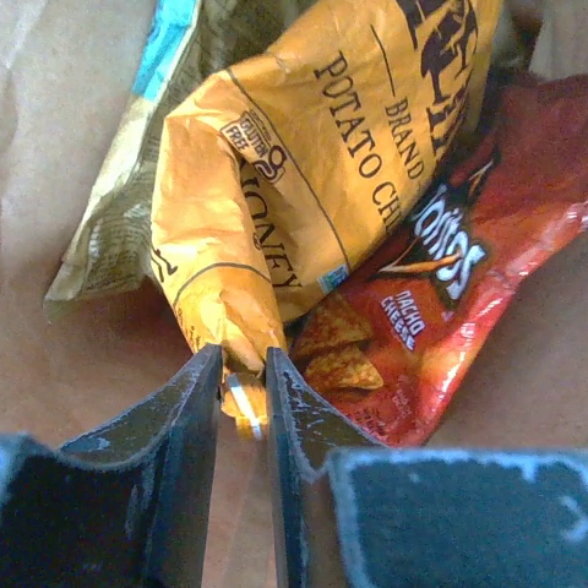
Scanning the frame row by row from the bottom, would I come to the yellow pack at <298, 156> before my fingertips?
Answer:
No.
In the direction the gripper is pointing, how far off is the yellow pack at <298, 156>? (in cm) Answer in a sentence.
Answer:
Along the tool axis, the yellow pack at <298, 156> sits beyond the tool tip by 10.4 cm.
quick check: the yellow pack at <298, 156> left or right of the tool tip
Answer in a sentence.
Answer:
In this image, the yellow pack at <298, 156> sits on the gripper's right.
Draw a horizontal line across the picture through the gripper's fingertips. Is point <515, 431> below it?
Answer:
Yes.
